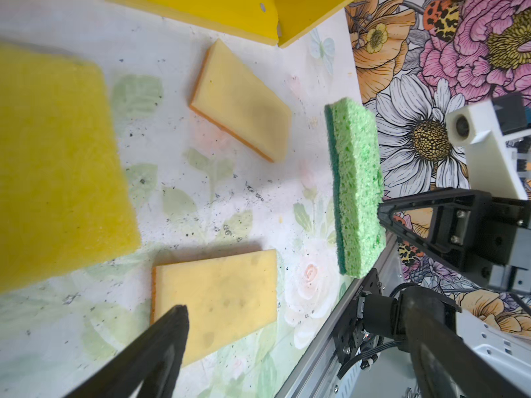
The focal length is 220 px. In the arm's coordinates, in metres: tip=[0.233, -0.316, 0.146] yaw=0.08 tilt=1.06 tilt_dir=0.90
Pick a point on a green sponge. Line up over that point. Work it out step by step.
Green sponge: pixel (358, 178)
Spot straight below the gripper: (174, 290)
Gap right in the picture ≈ 0.063 m
Gap up in the picture ≈ 0.071 m
Picture right, in the arm's axes = (cos(yaw), sin(yaw)) = (cos(0.08), sin(0.08)) = (0.997, 0.080)
Picture up, in the arm's axes = (-sin(yaw), cos(yaw)) = (-0.080, 0.997)
Move = gap right * picture right + gap up * picture up = 0.063 * (0.997, 0.080) + 0.071 * (-0.080, 0.997) = (0.057, 0.076) m
Goal = tip + move = (0.233, -0.316) + (0.057, 0.076) = (0.290, -0.240) m
Length of the move = sqrt(0.057^2 + 0.076^2) = 0.095 m
Lined up before moving (within 0.02 m)? 0.095 >= 0.02, so no
